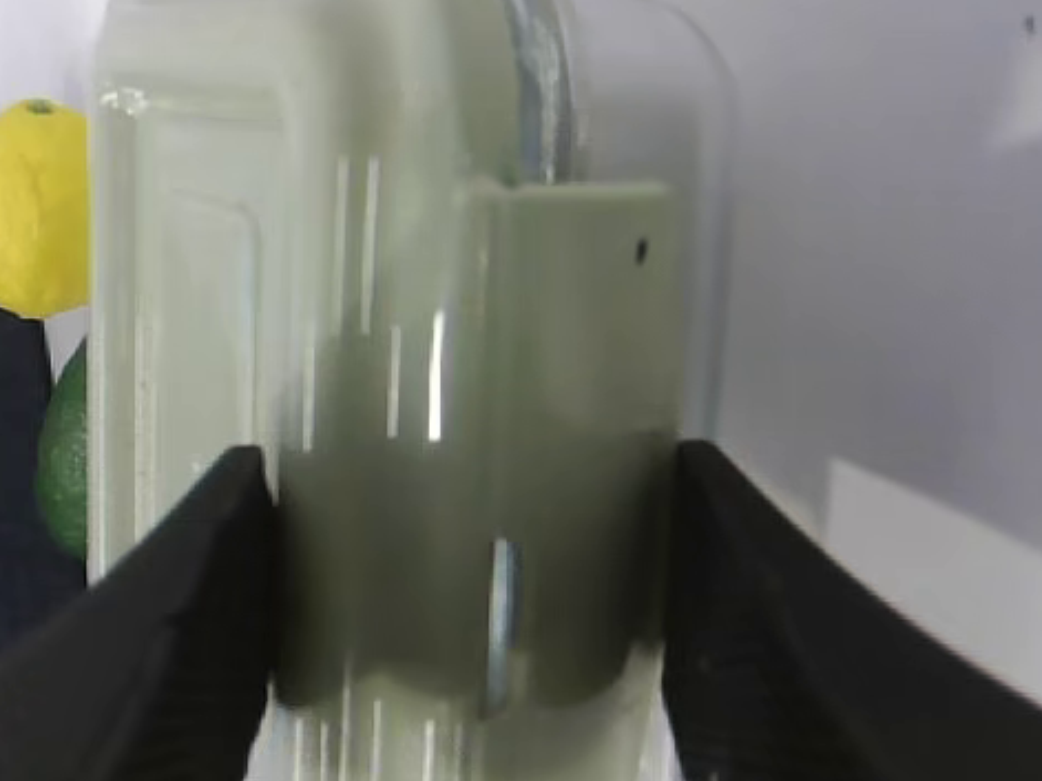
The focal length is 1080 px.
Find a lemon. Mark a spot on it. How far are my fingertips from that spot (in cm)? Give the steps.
Where the fingertips would meet: at (465, 517), depth: about 12.1 cm
Lemon: at (16, 191), depth: about 30.7 cm
Ahead = object depth - fingertip depth = 30.7 - 12.1 = 18.6 cm
Right of the fingertips: about -12.8 cm
Down from the fingertips: about -5.3 cm
Distance = sqrt(ahead^2 + right^2 + down^2) = sqrt(18.6^2 + (-12.8)^2 + (-5.3)^2) = 23.2 cm
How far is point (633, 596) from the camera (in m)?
0.108
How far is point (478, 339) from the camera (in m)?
0.094
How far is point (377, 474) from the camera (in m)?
0.099
